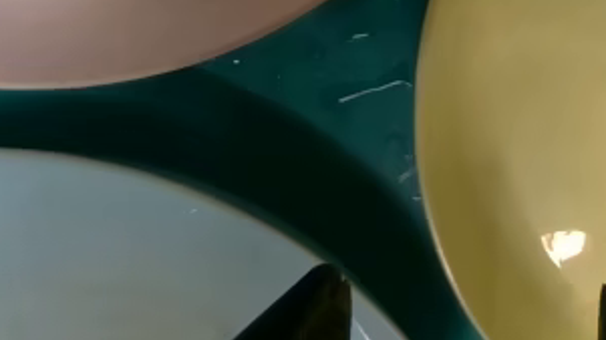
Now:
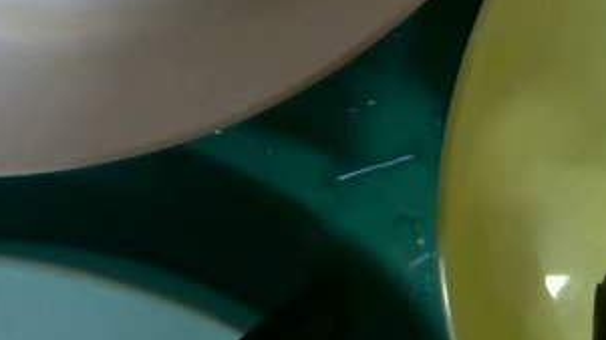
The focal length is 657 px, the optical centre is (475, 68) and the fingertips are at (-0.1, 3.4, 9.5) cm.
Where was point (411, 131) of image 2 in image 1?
[401, 59]
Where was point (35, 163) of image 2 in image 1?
[86, 78]
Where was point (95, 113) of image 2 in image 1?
[135, 39]
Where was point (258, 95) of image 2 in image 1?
[263, 21]
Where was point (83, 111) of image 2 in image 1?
[126, 37]
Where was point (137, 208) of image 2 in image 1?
[167, 124]
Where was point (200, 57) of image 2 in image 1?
out of view
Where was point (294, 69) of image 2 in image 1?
out of view
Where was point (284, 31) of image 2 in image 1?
out of view
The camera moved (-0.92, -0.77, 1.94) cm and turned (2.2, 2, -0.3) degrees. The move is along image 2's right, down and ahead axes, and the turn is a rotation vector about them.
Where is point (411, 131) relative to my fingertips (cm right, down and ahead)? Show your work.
In image 1: (401, 59)
Lens distortion: small
Without the rotation = (401, 59) rotated by (-2.2, -2, 0.3) degrees = (378, 84)
Parallax in y = 84 - 131 = -47 px
Pixels from centre = 84 - 68 = 16 px
Depth = (focal length * move down - pixels from centre * move ahead) / parallax = (657 * (-0.77) - 16 * 1.94) / (-47) = (-505.89 - 31.04) / (-47) = -536.93 / (-47) = 11.4 cm
Right of the camera = (x - centre x) * depth / focal length = (411 - 475) * 11.4 / 657 = -1.1 cm
Down from the camera = (y - centre y) * depth / focal length = (131 - 68) * 11.4 / 657 = 1.1 cm
Offset = (right, down, depth) - fingertips = (-1.1, 1.1, 11.4) - (-0.1, 3.4, 9.5) = (-1.0, -2.3, 1.9) cm
Between the fingers? no
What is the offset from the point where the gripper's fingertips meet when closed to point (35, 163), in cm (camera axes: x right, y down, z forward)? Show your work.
In image 1: (86, 78)
Lens distortion: small
Without the rotation = (86, 78) rotated by (-2.2, -2, 0.3) degrees = (54, 102)
Parallax in y = 102 - 163 = -61 px
Pixels from centre = 102 - 68 = 34 px
Depth = (focal length * move down - pixels from centre * move ahead) / parallax = (657 * (-0.77) - 34 * 1.94) / (-61) = (-505.89 - 65.96) / (-61) = -571.85 / (-61) = 9.4 cm
Right of the camera = (x - centre x) * depth / focal length = (35 - 475) * 9.4 / 657 = -6.3 cm
Down from the camera = (y - centre y) * depth / focal length = (163 - 68) * 9.4 / 657 = 1.4 cm
Offset = (right, down, depth) - fingertips = (-6.3, 1.4, 9.4) - (-0.1, 3.4, 9.5) = (-6.2, -2.0, -0.1) cm
Between the fingers? no
